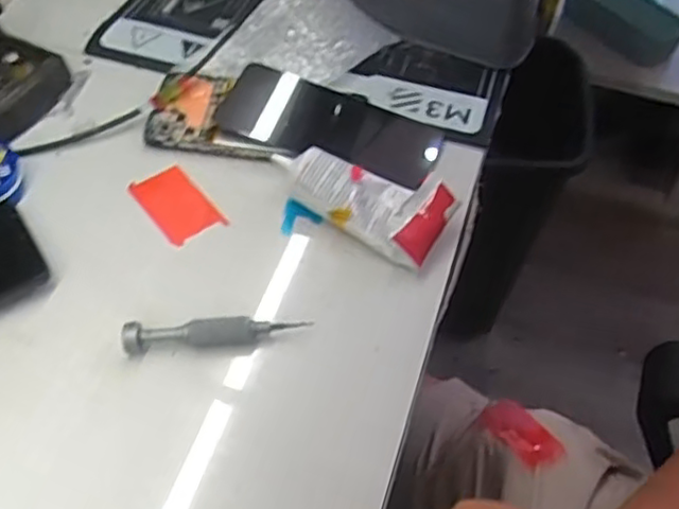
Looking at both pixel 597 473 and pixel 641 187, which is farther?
pixel 641 187

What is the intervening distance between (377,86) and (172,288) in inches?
9.18

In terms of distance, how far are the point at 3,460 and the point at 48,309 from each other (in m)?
0.094

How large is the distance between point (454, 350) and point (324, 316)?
0.904 meters

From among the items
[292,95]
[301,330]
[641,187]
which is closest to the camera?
[301,330]

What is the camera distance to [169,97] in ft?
1.736

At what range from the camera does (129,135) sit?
1.711 feet

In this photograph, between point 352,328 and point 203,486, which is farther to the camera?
point 352,328

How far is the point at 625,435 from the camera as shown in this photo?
1.091 meters

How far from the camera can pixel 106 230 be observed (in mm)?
467

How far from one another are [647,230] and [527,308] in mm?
351

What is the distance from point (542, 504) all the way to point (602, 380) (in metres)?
0.774

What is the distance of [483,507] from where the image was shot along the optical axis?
31.1 cm

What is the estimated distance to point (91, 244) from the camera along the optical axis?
0.459 m

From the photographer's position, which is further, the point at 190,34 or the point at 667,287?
the point at 667,287

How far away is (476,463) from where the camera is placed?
1.832 feet

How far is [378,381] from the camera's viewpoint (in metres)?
0.405

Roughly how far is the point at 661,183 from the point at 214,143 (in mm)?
1287

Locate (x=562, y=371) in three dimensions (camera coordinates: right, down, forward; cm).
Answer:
(40.1, 21.0, 126.5)

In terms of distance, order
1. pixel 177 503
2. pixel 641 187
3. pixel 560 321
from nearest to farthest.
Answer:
pixel 177 503 → pixel 560 321 → pixel 641 187

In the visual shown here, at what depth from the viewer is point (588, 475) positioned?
56.8 cm

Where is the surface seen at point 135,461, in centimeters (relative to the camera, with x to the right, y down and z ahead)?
(-11.0, 11.2, 38.0)

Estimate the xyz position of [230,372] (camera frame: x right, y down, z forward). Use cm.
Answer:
(-6.2, 6.8, 40.2)
